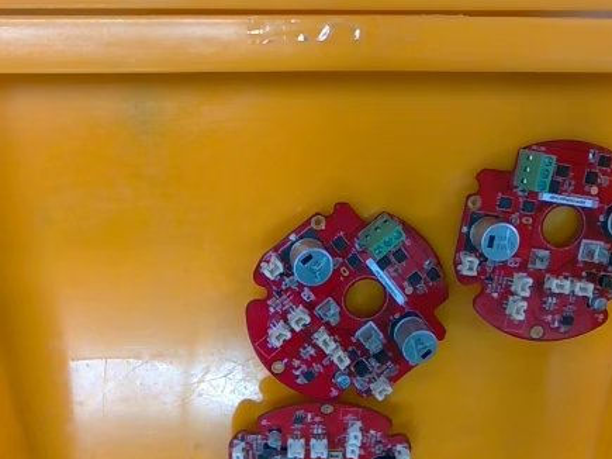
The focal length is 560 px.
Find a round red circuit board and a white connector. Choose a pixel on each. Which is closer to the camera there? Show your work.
Round red circuit board: at (287, 441), depth ≈ 26.9 cm
White connector: at (521, 285), depth ≈ 23.8 cm
Depths: 23.8 < 26.9
Closer to the camera: white connector
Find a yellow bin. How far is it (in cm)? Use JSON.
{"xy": [162, 87], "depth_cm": 21.5}
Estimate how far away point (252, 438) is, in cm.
26.9
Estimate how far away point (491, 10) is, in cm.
15.4
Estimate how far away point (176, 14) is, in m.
0.149
